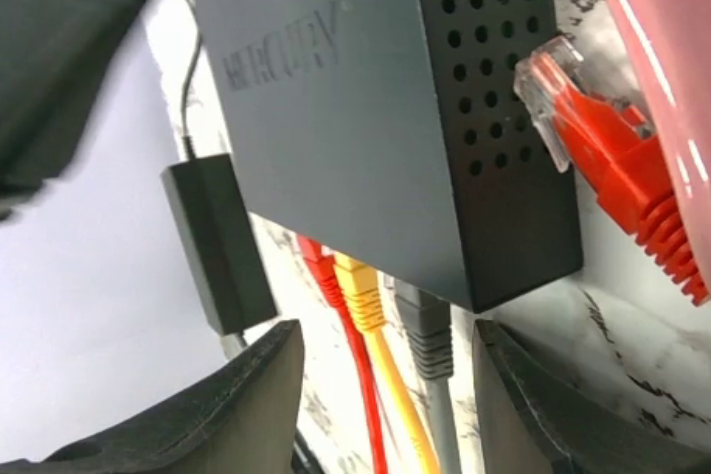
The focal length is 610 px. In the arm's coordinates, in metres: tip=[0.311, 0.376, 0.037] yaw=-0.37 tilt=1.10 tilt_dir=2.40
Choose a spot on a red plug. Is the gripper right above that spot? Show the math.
Red plug: pixel (590, 134)
Spot straight below the gripper: (407, 328)
Offset right in the image: about 0.046 m
Offset up in the image: about 0.064 m
Image right, in the arm's axes = (cos(yaw), sin(yaw)) = (cos(-0.37), sin(-0.37)) = (0.932, -0.362)
Image up, in the arm's axes = (-sin(yaw), cos(yaw)) = (0.362, 0.932)
Move = offset right * image right + offset up * image up = 0.046 * (0.932, -0.362) + 0.064 * (0.362, 0.932) = (0.066, 0.043) m
Target = tip + move = (0.311, 0.376) + (0.066, 0.043) = (0.377, 0.419) m
Length of the move = sqrt(0.066^2 + 0.043^2) = 0.079 m
Lined up (within 0.02 m)? 0.079 >= 0.02, so no
